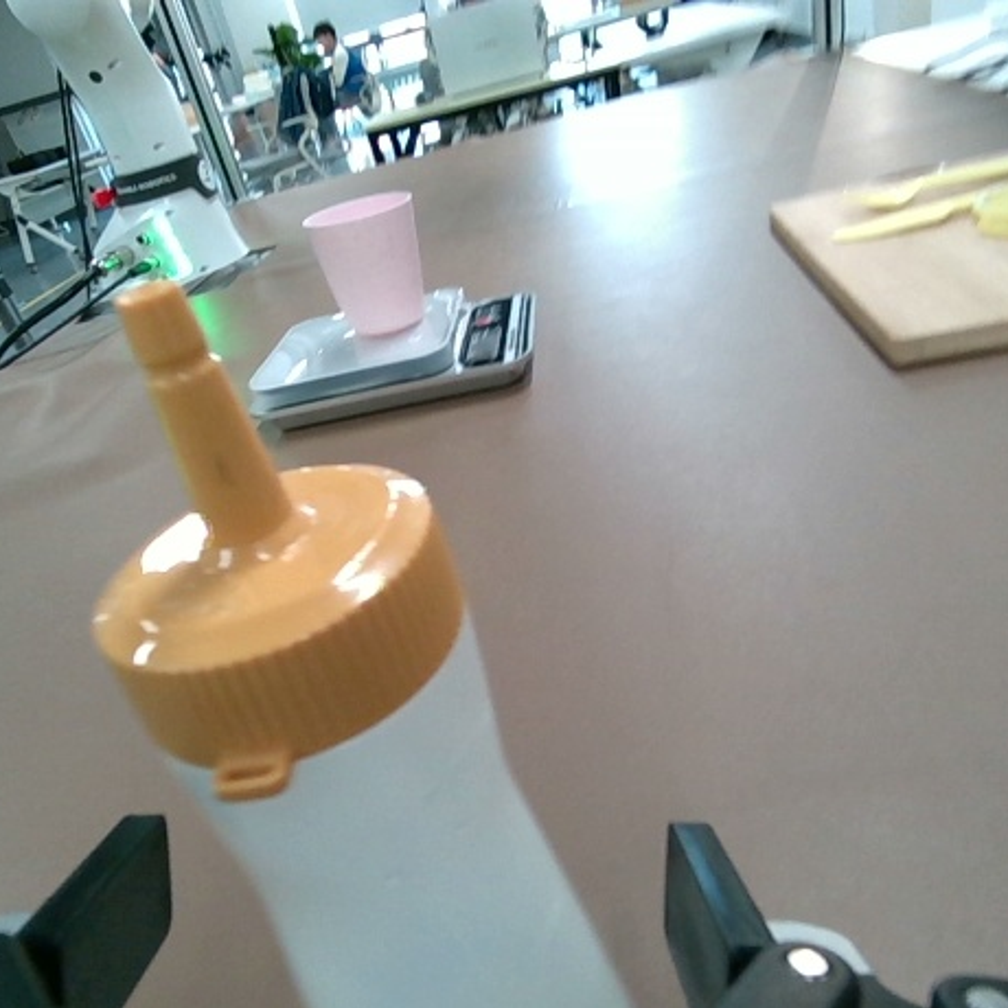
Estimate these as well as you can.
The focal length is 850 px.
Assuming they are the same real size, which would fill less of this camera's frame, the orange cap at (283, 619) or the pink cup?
the pink cup

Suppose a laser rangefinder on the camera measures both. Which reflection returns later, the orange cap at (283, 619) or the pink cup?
the pink cup

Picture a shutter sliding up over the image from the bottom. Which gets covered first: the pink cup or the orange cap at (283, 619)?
the orange cap

